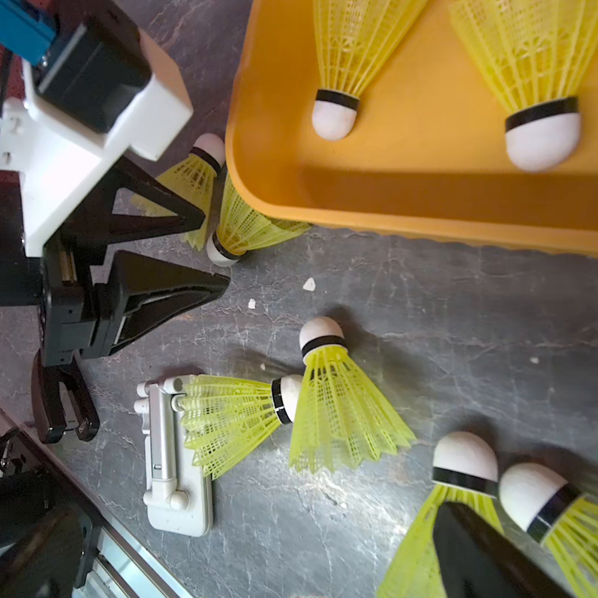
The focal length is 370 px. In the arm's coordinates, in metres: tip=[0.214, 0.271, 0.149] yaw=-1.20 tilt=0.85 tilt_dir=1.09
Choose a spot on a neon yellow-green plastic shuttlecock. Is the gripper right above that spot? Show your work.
Neon yellow-green plastic shuttlecock: pixel (349, 428)
Where the gripper would land: (410, 446)
Offset right in the picture ~ -0.016 m
Offset up in the picture ~ 0.012 m
Picture right, in the arm's axes = (cos(yaw), sin(yaw)) = (cos(-1.20), sin(-1.20)) = (0.362, -0.932)
Picture up, in the arm's axes = (-sin(yaw), cos(yaw)) = (0.932, 0.362)
Move = offset right * picture right + offset up * picture up = -0.016 * (0.362, -0.932) + 0.012 * (0.932, 0.362) = (0.005, 0.019) m
Goal = tip + move = (0.214, 0.271) + (0.005, 0.019) = (0.219, 0.290) m
Length of the move = sqrt(0.005**2 + 0.019**2) = 0.01965 m
Lined up (within 0.02 m)? 0.01965 < 0.02, so yes
